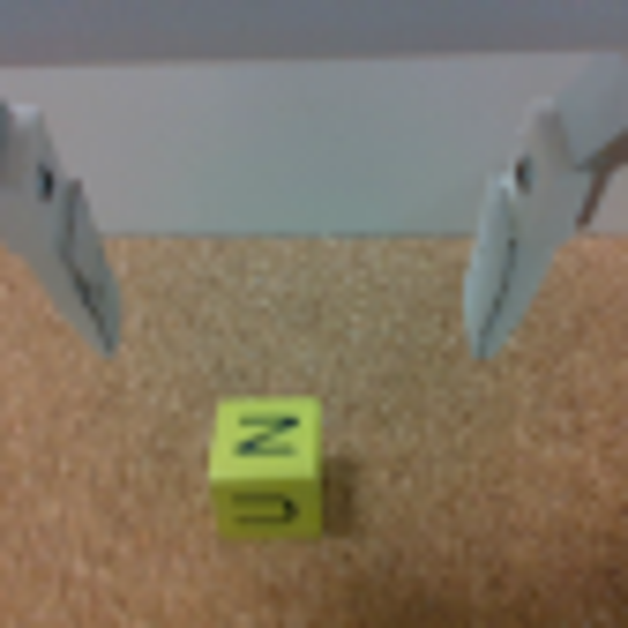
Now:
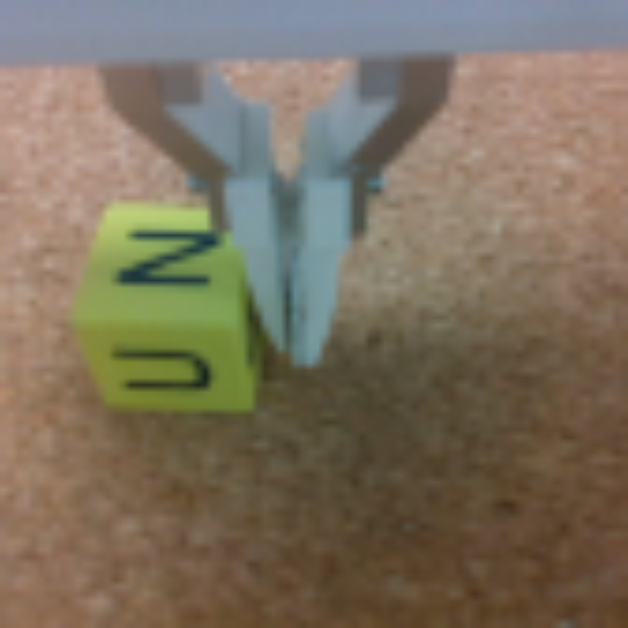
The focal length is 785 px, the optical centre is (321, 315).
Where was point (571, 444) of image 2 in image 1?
[536, 542]
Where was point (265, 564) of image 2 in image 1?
out of view
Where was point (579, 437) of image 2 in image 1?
[541, 537]
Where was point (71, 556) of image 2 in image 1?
out of view
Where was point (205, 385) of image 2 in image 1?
[291, 518]
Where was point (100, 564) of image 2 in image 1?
out of view
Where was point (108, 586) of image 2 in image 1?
out of view
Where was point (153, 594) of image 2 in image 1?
out of view
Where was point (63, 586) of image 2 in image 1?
out of view
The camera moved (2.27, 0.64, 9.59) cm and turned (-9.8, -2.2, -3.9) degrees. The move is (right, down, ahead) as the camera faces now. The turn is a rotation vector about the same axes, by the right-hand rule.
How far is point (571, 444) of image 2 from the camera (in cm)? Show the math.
In image 1: (536, 542)
Lens distortion: small
Corrected for the turn = (536, 542) rotated by (9.8, 2.2, 3.9) degrees = (549, 418)
Disparity in y = 418 - 444 = -26 px
Pixels from centre = 418 - 315 = 103 px
Depth = (focal length * move down - pixels from centre * move ahead) / disparity = (785 * 0.64 - 103 * 9.59) / (-26) = (502.4 - 987.77) / (-26) = -485.37 / (-26) = 18.7 cm
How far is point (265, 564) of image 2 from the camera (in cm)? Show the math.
In image 1: out of view, so can't triangulate
Depth by eye ~ 16.4 cm
